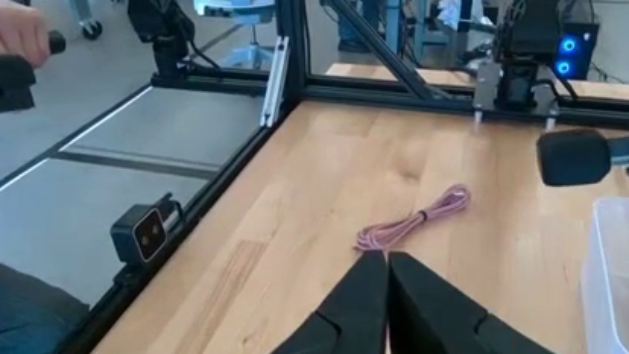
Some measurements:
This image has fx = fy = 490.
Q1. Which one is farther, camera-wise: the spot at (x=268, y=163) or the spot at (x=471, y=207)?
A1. The spot at (x=268, y=163)

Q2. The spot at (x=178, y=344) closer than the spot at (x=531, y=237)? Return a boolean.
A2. True

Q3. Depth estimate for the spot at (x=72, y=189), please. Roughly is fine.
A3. Roughly 86 inches

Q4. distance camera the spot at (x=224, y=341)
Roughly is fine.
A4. Roughly 17 inches

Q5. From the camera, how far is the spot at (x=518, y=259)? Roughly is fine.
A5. Roughly 19 inches

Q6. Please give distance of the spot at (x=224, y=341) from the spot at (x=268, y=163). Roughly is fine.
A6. Roughly 12 inches

